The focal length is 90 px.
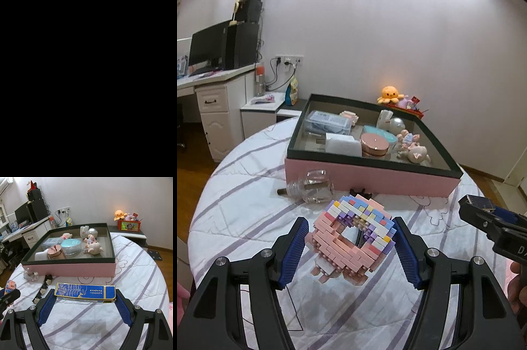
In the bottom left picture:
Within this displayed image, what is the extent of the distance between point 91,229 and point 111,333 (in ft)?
1.068

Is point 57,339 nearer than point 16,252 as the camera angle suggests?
Yes

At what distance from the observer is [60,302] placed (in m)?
0.167

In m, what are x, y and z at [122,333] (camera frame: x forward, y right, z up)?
(0.101, 0.064, -0.121)

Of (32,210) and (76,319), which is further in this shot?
(32,210)

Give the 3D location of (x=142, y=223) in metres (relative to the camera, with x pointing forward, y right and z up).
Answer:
(1.069, 0.923, 0.662)

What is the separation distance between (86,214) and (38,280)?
4.220ft

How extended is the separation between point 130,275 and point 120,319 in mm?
109

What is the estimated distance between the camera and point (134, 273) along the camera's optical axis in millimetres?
191

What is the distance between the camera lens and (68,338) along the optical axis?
4.24 inches

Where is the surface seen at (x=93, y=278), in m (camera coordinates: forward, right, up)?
(0.204, 0.016, -0.036)

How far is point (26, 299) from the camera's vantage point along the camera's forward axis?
0.575ft

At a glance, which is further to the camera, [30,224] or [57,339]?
[30,224]

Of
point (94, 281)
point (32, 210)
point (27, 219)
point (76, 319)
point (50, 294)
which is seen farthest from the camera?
point (27, 219)

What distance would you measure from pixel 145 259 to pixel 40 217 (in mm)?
1410

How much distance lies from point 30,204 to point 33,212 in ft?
0.508

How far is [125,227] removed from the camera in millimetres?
1031

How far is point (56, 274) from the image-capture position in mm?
220

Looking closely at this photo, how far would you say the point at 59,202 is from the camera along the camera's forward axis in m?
1.094

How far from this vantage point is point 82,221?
1.294 m

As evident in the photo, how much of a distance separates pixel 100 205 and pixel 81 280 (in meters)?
1.266

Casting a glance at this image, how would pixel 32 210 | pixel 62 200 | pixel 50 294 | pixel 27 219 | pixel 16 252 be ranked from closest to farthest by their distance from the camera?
pixel 50 294 < pixel 32 210 < pixel 62 200 < pixel 27 219 < pixel 16 252

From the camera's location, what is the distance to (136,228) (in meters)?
0.977
